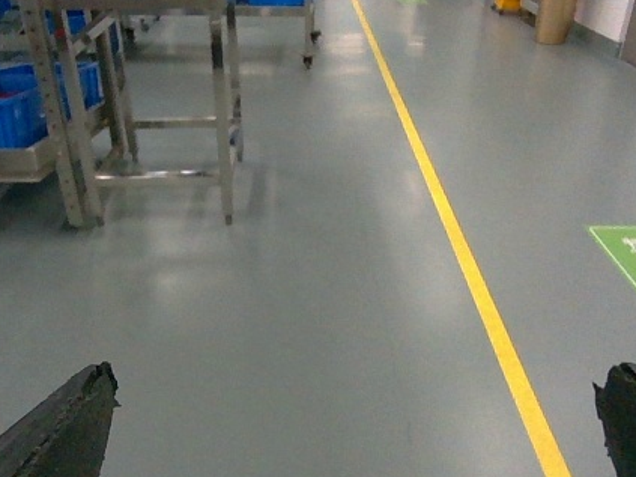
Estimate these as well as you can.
What is the Euclidean distance between the spot at pixel (447, 264) and the spot at pixel (232, 199), in feet? 2.6 ft
In three-dimensional space, how far apart are the spot at pixel (68, 181) and the spot at pixel (630, 476), in feet? 7.0 ft
Not the pixel distance, the real one: how far is the spot at pixel (3, 94) from the spot at pixel (102, 26), in feet? 1.5 ft
Estimate depth: the spot at pixel (68, 181). Report lengths in feet. 6.6 ft
What's the camera's distance to the spot at pixel (232, 199), in feet? 7.1 ft
If I'm looking through this camera, how far away is the spot at pixel (41, 78), in feet? 6.0 ft
I'd like to know which is nearer the camera: the spot at pixel (102, 26) or the spot at pixel (630, 476). The spot at pixel (630, 476)
From where this photo was taken, how far away is the spot at pixel (3, 94), in feet? 7.2 ft
